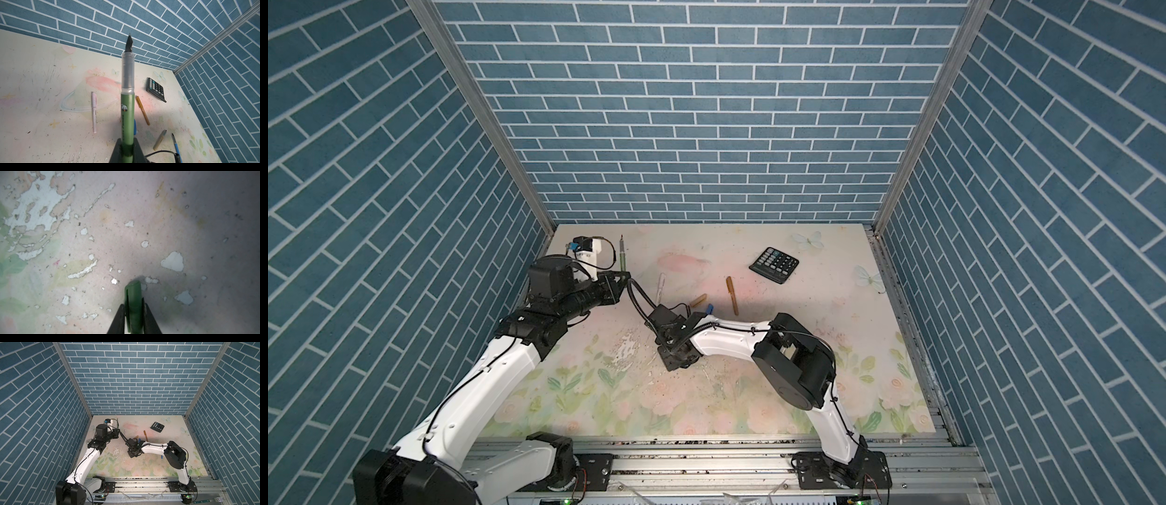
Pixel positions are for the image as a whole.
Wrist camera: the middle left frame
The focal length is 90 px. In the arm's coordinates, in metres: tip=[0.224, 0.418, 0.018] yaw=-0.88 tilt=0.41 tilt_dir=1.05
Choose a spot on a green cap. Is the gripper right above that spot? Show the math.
Green cap: at (132, 290)
Where the gripper would land: (131, 308)
Offset right in the picture ≈ 0.002 m
Offset up in the picture ≈ 0.020 m
Picture right, in the arm's axes = (cos(yaw), sin(yaw)) = (cos(-0.88), sin(-0.88)) = (0.637, -0.771)
Picture up, in the arm's axes = (-sin(yaw), cos(yaw)) = (0.771, 0.637)
Move = offset right × picture right + offset up × picture up = 0.002 × (0.637, -0.771) + 0.020 × (0.771, 0.637) = (0.017, 0.011) m
Goal = tip + move = (0.224, 0.418) + (0.017, 0.011) = (0.241, 0.429) m
Distance to move = √(0.017² + 0.011²) = 0.02025 m
Lined up (within 0.02 m)? 0.02025 ≥ 0.02, so no
